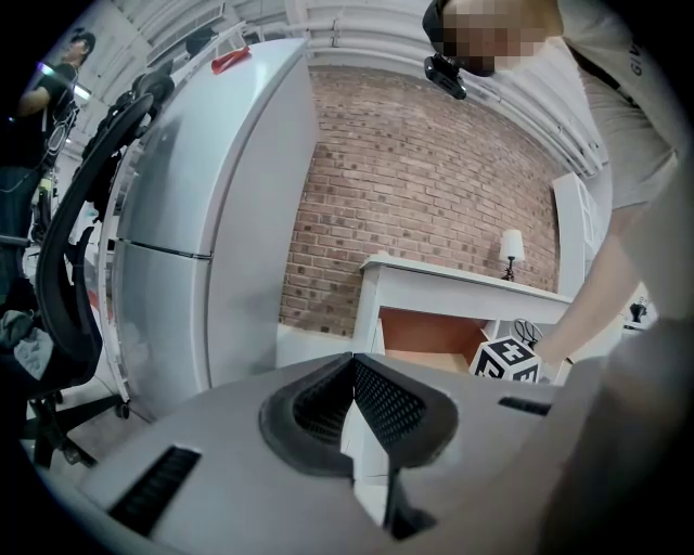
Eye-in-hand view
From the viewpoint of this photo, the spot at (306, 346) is 828 mm away.
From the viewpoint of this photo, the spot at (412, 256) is 847 mm away.
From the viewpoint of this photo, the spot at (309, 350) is 828 mm away.
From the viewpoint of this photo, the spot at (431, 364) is 350 mm away.
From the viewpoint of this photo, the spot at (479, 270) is 848 mm away.
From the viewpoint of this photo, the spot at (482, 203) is 839 mm away.
